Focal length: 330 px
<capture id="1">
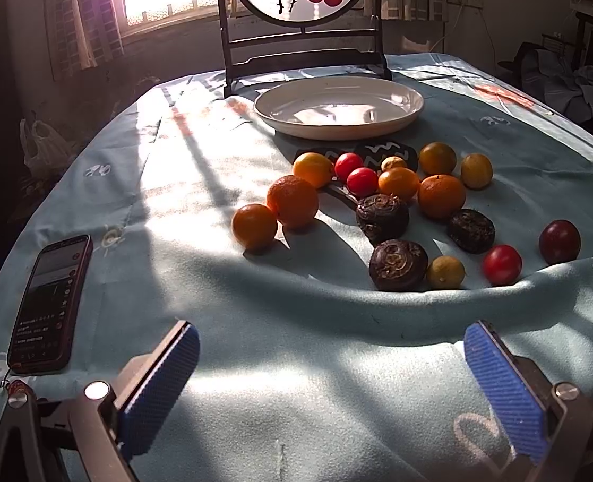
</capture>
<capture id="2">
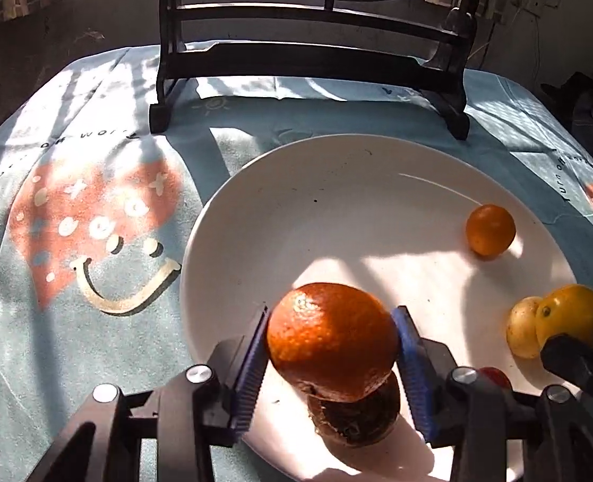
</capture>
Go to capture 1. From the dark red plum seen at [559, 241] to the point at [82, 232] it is 19 inches.
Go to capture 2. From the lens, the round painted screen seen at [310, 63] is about 13 inches away.
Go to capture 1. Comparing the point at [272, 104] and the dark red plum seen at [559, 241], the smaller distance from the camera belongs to the dark red plum seen at [559, 241].
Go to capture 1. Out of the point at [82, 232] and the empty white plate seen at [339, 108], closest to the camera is the point at [82, 232].
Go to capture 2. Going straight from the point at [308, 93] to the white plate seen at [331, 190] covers 8 inches.
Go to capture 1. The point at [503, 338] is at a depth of 7 inches.
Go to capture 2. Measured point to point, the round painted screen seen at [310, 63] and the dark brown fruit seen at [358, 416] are 14 inches apart.
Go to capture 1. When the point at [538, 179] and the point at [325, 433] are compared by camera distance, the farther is the point at [538, 179].
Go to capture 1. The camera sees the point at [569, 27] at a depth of 37 inches.
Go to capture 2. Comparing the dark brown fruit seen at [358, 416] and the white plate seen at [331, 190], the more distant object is the white plate.
